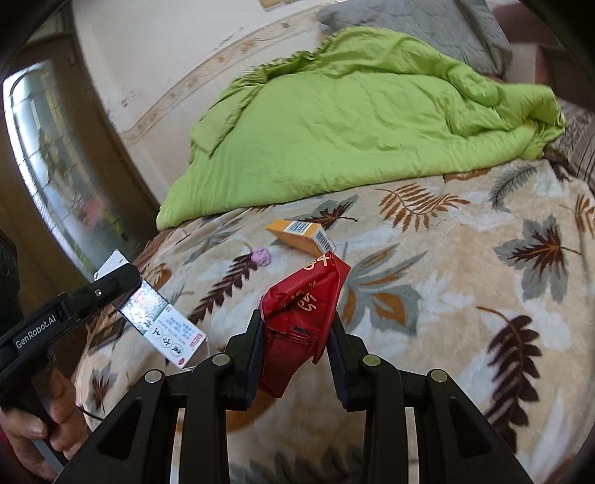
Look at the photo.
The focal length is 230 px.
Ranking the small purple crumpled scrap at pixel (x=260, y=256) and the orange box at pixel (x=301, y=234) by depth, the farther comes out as the small purple crumpled scrap.
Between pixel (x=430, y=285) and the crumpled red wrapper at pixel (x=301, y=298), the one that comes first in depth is the crumpled red wrapper at pixel (x=301, y=298).
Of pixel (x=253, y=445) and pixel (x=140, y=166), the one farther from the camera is pixel (x=140, y=166).
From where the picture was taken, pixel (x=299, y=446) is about 0.131 metres away.
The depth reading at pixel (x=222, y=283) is 0.346 metres.
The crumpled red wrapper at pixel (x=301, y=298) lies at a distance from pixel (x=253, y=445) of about 0.148 metres.
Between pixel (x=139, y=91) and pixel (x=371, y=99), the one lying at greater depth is pixel (x=139, y=91).
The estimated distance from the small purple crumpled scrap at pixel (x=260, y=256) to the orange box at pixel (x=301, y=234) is 0.107 metres.
